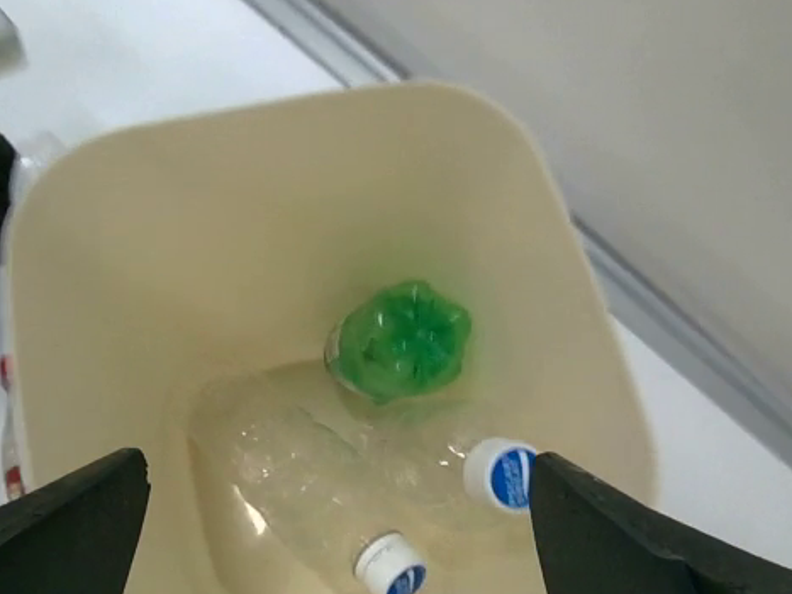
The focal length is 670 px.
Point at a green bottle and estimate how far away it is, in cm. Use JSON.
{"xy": [397, 336], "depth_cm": 35.4}
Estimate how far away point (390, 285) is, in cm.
36.4
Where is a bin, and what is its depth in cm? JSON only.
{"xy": [229, 165], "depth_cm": 26.9}
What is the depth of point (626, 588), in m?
0.095
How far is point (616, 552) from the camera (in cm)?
9.8
